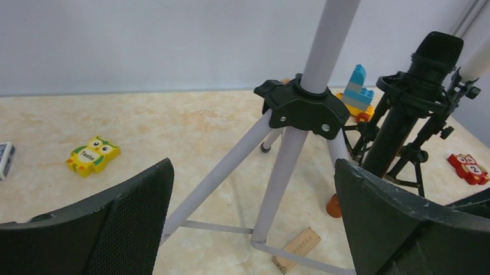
(1) Suppose the image is cut in two down the middle and only the left piece is saved. Is the silver tripod at (342, 16) in the saved piece?
Solution: No
(2) For someone behind the camera facing the same way, is the silver tripod at (342, 16) on their right-hand side?
Solution: Yes
